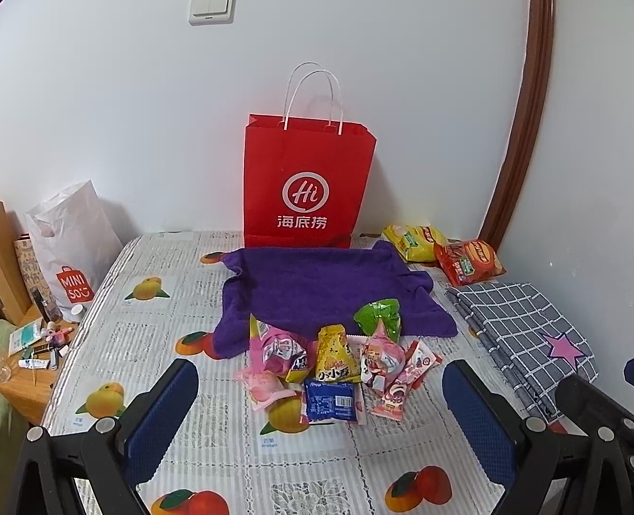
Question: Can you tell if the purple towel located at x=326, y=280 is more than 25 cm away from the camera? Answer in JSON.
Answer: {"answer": true}

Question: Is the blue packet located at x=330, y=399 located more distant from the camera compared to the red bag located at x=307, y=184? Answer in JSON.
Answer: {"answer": false}

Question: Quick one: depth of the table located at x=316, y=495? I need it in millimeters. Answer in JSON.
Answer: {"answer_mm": 227}

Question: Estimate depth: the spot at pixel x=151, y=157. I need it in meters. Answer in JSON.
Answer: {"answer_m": 0.552}

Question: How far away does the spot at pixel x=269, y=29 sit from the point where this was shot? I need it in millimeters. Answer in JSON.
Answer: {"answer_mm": 447}

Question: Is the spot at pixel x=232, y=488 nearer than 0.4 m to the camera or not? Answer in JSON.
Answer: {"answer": true}

